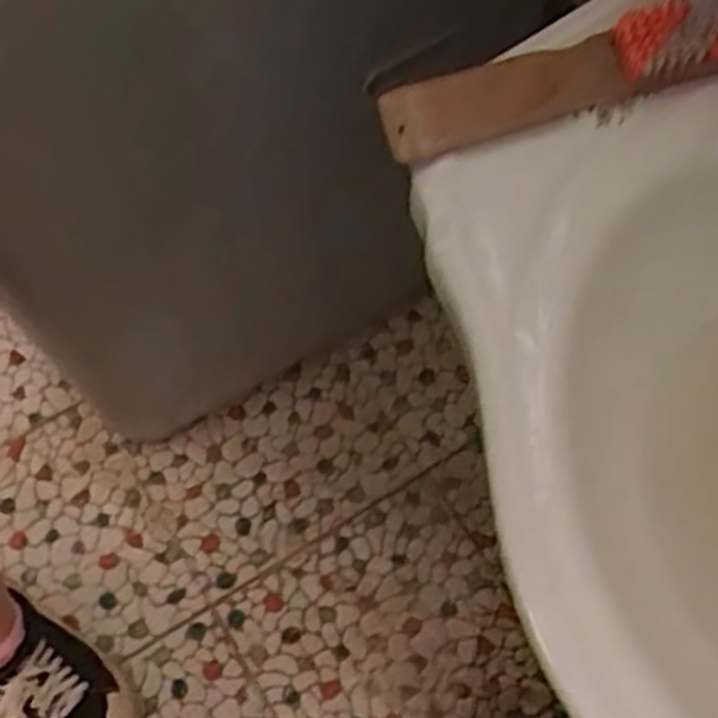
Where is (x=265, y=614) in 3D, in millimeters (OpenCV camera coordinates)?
(-107, 293, 1092)

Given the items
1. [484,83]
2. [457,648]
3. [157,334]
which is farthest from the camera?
[457,648]

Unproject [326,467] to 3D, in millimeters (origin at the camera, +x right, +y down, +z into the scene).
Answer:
(-39, 130, 1136)

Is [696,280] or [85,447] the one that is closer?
[696,280]

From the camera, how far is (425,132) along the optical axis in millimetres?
465

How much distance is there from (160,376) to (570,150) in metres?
0.61

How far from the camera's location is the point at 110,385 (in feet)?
3.31

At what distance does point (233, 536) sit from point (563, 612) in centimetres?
74.3

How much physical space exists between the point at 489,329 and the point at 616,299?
0.07m

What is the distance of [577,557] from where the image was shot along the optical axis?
42.6cm

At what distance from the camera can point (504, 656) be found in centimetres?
108.1

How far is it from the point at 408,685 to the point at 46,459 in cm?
50.6

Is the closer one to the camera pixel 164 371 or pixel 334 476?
pixel 164 371

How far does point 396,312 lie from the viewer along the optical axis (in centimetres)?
119.4

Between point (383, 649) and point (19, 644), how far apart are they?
39.4 cm

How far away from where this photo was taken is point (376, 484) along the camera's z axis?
1.14m

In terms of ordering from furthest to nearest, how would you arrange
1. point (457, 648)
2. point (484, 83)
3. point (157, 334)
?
point (457, 648) → point (157, 334) → point (484, 83)

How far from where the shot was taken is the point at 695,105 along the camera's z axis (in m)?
0.48

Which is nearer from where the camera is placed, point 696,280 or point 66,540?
point 696,280

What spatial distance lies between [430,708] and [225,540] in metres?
0.30

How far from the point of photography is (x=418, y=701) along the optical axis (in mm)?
1063

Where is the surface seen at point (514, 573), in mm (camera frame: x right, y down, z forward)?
(72, 99, 439)

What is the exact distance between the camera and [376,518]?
1.13 meters
